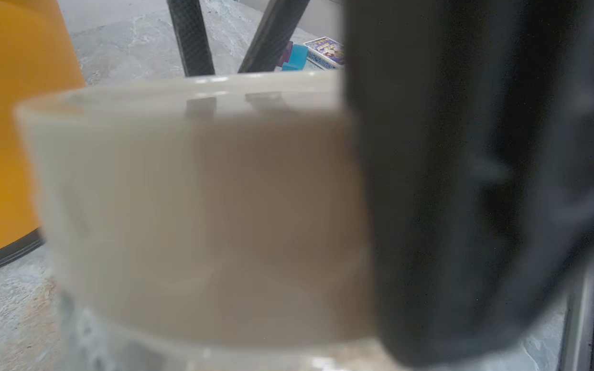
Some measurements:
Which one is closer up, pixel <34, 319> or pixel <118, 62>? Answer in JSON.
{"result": "pixel <34, 319>"}

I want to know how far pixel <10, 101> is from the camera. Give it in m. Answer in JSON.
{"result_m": 0.191}

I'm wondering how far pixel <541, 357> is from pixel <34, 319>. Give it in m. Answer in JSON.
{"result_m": 0.368}

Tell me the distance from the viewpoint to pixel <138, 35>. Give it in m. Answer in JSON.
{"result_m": 0.506}

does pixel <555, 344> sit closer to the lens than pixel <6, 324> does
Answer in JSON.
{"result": false}

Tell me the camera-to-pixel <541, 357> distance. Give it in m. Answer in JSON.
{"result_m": 0.257}

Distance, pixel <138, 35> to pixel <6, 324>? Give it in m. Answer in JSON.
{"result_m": 0.446}

